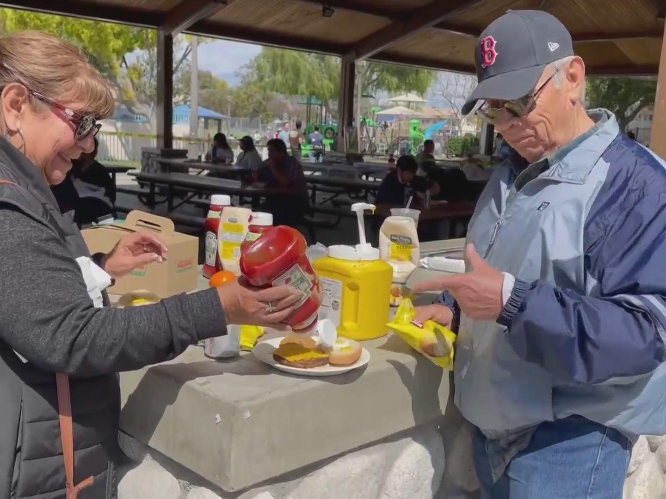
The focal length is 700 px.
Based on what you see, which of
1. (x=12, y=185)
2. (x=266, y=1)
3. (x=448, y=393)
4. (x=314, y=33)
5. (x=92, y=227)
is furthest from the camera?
(x=314, y=33)

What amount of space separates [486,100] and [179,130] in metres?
42.0

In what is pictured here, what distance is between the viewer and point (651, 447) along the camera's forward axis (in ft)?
8.29

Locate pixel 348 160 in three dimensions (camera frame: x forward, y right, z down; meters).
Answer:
(15.26, 0.33, -1.95)

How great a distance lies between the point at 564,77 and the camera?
1555 mm

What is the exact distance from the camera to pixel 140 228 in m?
2.22

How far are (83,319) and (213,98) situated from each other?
60226mm

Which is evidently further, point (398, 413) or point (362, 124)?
point (362, 124)

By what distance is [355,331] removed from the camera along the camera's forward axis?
190 centimetres

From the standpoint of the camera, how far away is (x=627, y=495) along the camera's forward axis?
8.11 ft

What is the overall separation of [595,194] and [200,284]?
133 cm

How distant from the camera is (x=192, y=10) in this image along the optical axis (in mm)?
11236

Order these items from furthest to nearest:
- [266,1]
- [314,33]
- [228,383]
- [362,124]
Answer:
[362,124]
[314,33]
[266,1]
[228,383]

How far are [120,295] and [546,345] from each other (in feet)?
4.34

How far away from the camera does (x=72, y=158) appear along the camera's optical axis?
58.4 inches

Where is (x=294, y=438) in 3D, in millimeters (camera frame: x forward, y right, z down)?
(1469, -81, 397)

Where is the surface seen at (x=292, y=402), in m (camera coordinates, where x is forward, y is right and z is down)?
(1.45, -0.08, 0.32)

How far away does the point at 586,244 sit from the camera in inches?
57.5

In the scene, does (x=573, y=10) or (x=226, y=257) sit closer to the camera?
(x=226, y=257)

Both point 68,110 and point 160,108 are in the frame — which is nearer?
point 68,110

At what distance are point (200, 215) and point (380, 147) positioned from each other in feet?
76.3

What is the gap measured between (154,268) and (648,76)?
47.3 ft

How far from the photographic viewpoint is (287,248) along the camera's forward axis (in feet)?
4.56
